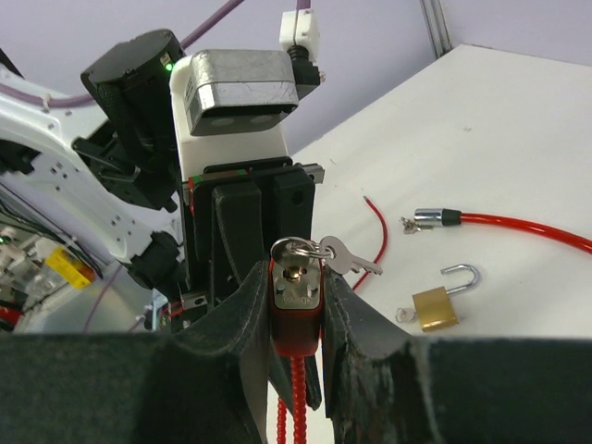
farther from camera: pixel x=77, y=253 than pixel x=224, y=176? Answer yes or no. Yes.
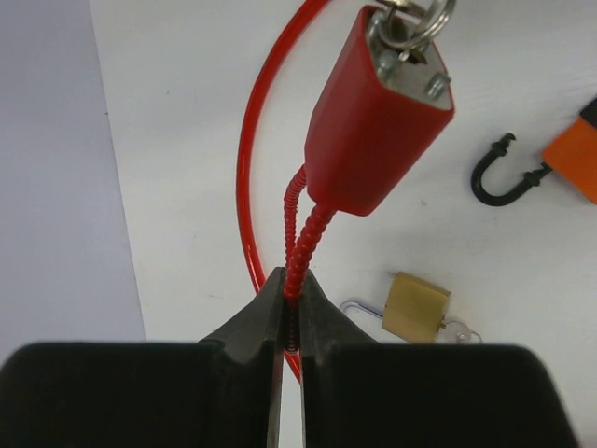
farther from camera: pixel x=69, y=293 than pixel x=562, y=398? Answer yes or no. Yes.
